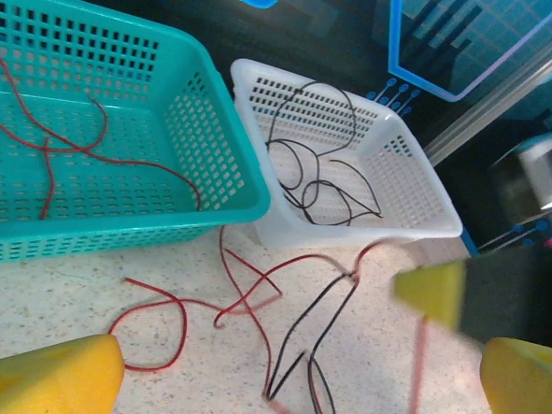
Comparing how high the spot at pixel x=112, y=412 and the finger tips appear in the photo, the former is lower.
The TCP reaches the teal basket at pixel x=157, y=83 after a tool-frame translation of 7.0 in to the left, 1.0 in up and 15.8 in forward.
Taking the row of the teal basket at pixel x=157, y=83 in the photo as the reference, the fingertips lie below it.
